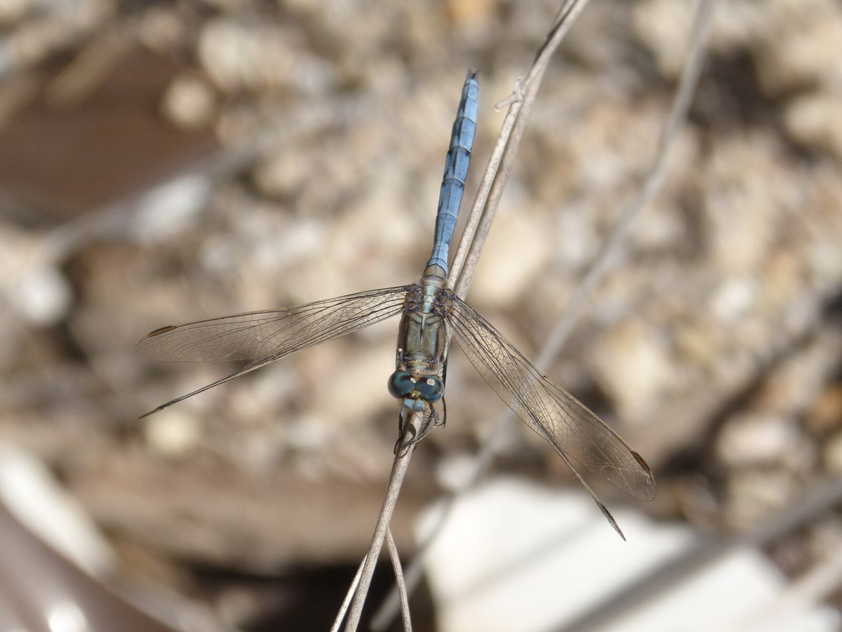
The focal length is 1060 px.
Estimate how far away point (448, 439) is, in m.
0.18
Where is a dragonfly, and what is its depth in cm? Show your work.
Location: (420, 344)
Edge pixels: (147, 335), (648, 466)
Apparent size = √((648 − 147)² + (466 − 335)²) = 518 px
True size ≈ 6.0 cm
Distance = focal length × true size / apparent size = 1060 × 6.0 / 518 = 12.3 cm
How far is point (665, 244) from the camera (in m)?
0.17
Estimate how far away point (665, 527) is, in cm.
16.1
